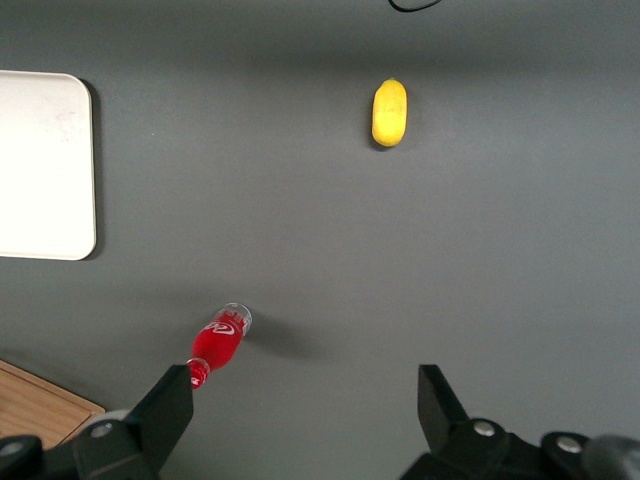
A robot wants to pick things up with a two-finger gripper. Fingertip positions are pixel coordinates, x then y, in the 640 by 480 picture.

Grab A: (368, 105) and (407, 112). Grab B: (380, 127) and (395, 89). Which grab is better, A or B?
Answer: A

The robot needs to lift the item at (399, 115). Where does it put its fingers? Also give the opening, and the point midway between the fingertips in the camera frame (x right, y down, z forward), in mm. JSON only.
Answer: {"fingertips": [[363, 115], [409, 114]], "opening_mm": 64, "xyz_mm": [87, -176, 538]}

